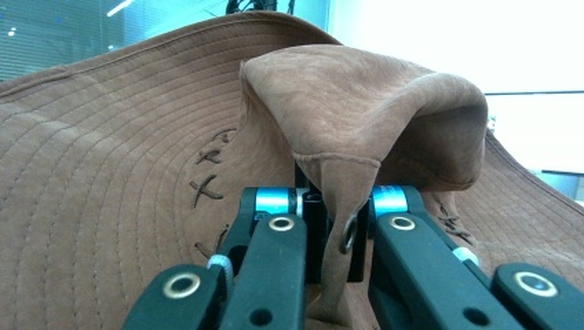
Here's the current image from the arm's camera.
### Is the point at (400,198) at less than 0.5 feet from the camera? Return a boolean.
true

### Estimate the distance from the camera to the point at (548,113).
about 4.4 feet

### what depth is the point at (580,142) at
about 4.3 feet

